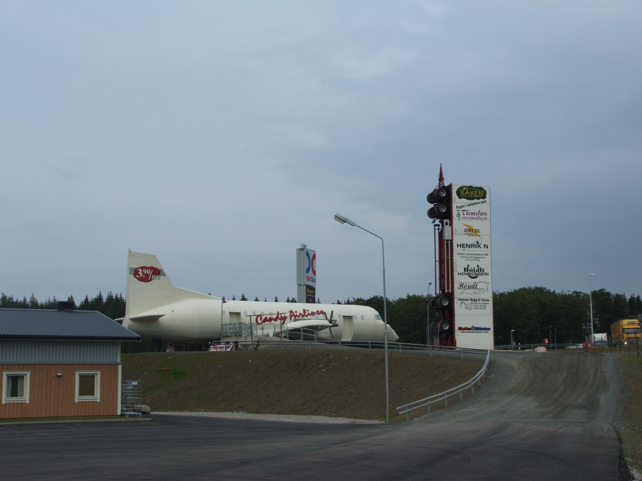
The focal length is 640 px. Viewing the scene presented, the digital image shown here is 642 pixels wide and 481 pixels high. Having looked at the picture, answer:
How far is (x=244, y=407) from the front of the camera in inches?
1670

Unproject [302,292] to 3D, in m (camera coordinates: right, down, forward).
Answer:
(-2.01, 5.57, 68.62)

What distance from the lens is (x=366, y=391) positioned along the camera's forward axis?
41.1 m

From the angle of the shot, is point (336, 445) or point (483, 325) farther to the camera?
point (483, 325)

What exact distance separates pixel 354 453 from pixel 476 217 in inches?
1623

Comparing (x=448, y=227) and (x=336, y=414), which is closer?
(x=336, y=414)

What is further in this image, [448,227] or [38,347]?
[448,227]

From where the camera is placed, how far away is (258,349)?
5519cm

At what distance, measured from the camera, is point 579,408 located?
29.2 m

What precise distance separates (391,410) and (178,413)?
1461cm

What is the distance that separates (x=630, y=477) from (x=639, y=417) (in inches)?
586

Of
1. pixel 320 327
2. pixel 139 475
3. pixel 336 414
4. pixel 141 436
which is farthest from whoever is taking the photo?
pixel 320 327

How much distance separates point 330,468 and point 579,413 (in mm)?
17343

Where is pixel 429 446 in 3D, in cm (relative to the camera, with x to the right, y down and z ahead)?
(313, 598, 1856)

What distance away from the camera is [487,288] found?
2176 inches

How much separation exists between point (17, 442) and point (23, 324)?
13305 mm

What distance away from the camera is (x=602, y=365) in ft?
138

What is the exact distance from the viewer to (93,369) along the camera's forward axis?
106 feet

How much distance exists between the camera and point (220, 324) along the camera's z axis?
56.7 metres

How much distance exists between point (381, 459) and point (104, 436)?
11.0 metres

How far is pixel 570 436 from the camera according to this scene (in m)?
21.3

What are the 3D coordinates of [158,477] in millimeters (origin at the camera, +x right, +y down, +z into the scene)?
(-3247, 4743, 12820)

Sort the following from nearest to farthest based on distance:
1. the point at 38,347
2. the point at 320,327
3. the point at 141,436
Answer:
the point at 141,436
the point at 38,347
the point at 320,327
